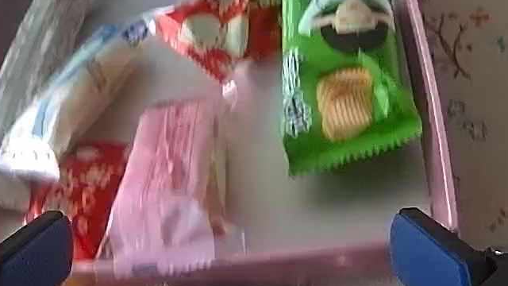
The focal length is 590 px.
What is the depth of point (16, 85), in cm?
30.2
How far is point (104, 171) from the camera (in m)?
0.26
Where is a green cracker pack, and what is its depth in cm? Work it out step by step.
Pixel: (348, 106)
Edges: (283, 63), (396, 43)
Size in the image = sqrt((396 - 283)^2 + (63 - 43)^2) = 115 px
True size: about 4.7 cm
Depth = focal length * true size / size in the image = 590 * 4.7 / 115 = 24.1 cm
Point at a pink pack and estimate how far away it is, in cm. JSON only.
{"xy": [167, 210], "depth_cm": 20.7}
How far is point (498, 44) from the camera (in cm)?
26.5
